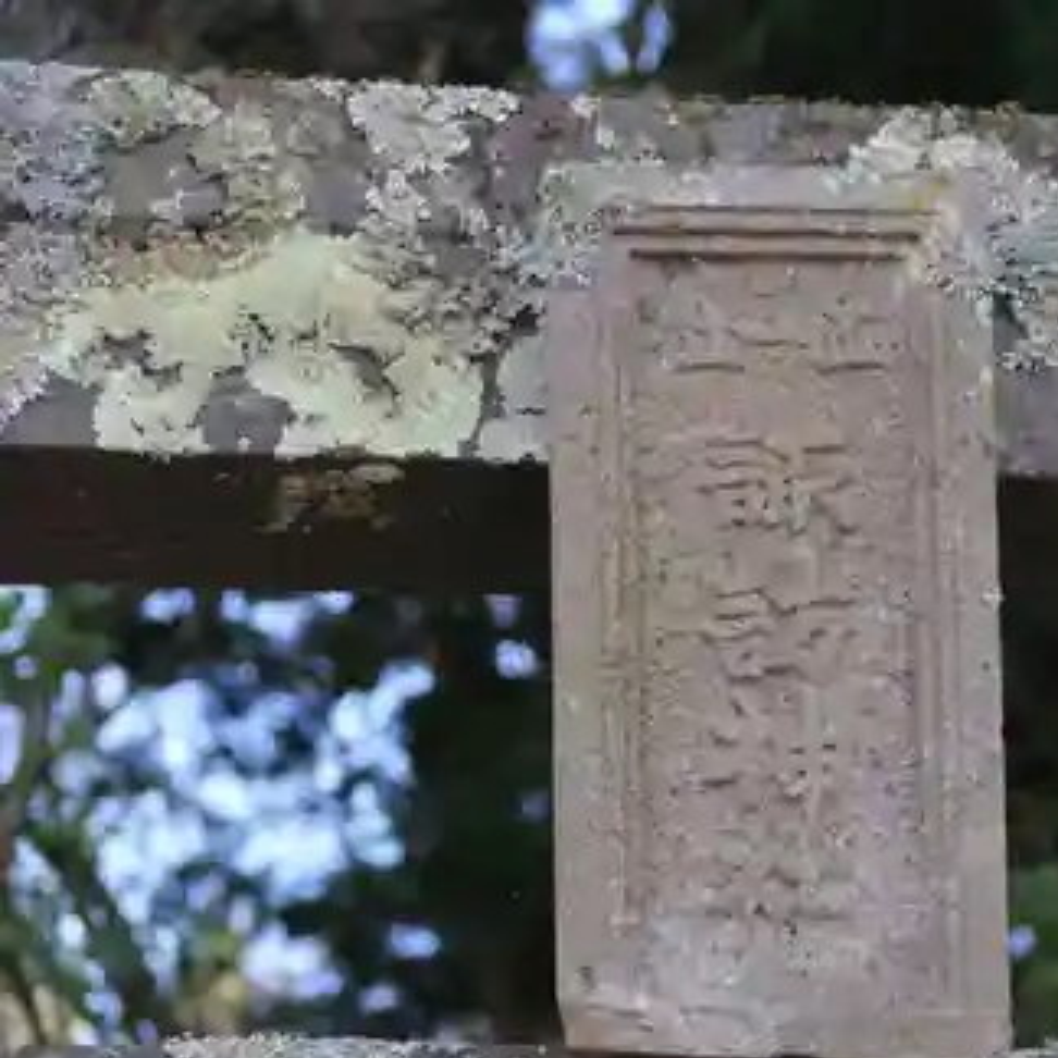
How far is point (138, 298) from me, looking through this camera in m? The camera is 2.48 meters from point (138, 298).
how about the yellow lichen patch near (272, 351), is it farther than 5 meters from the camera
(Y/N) N
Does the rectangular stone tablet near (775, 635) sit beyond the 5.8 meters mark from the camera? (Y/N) N
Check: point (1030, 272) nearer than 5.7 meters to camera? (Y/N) Y
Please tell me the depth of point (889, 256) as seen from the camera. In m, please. The camera is 2.51 meters from point (889, 256).
